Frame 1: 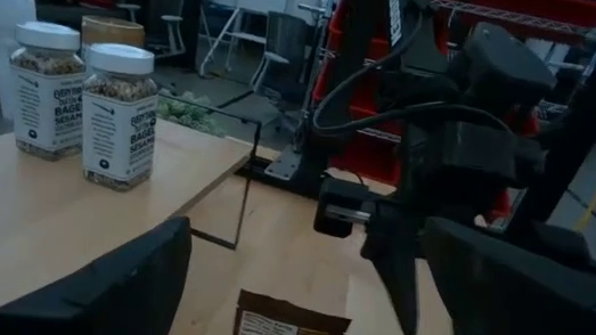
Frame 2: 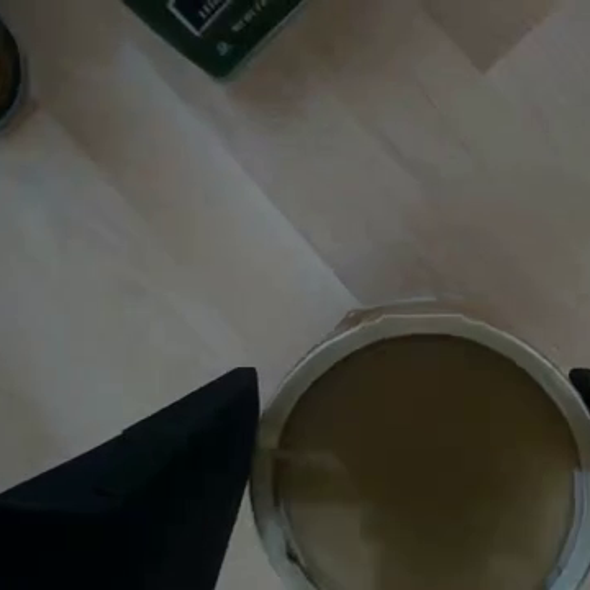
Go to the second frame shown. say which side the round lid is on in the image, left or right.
Right

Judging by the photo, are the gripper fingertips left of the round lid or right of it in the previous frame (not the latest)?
Right

